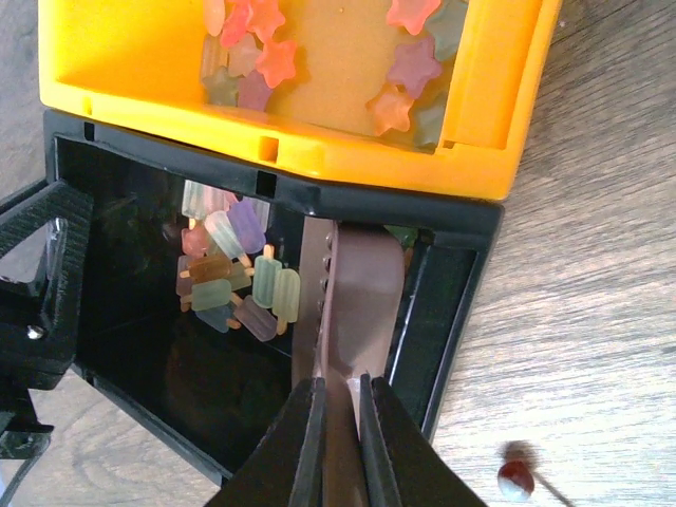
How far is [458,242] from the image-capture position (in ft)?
0.378

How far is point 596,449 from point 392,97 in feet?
0.522

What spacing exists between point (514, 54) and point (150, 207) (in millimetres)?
179

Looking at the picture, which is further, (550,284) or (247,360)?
(247,360)

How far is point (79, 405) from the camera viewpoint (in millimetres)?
371

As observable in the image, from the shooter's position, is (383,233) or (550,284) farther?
(550,284)

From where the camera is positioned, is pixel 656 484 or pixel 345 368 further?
pixel 656 484

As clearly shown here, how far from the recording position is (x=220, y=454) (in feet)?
0.521

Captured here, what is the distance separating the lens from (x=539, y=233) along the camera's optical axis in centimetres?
15.5

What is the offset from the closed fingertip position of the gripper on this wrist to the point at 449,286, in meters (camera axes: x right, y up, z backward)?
(0.032, 0.025, -0.027)

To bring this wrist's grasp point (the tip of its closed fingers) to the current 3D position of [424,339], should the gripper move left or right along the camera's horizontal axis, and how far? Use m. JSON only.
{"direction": "right", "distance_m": 0.026}

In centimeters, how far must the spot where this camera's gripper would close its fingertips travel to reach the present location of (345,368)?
1.6

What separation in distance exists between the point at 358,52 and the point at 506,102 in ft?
0.281

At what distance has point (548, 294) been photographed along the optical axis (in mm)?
157

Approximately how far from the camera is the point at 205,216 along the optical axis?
21.6 cm

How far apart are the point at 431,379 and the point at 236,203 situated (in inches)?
5.10

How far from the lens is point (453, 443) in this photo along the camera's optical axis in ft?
0.616

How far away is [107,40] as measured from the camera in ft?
0.555

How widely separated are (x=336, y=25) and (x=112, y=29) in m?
0.093

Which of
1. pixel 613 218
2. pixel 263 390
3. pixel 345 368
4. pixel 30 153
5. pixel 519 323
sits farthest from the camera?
pixel 30 153

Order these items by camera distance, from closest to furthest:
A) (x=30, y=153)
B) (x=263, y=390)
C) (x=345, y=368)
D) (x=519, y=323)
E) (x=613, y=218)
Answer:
(x=345, y=368) → (x=613, y=218) → (x=519, y=323) → (x=263, y=390) → (x=30, y=153)

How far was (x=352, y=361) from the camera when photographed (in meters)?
0.111

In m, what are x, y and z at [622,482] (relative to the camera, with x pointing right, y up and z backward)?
(0.109, -0.087, -0.154)

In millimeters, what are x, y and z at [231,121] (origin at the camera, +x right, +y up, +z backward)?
(-31, 39, -123)

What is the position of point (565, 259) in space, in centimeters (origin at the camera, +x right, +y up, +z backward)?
(8.5, -0.2, -15.2)

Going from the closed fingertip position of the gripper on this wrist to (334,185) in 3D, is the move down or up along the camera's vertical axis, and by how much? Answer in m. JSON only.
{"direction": "up", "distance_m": 0.052}
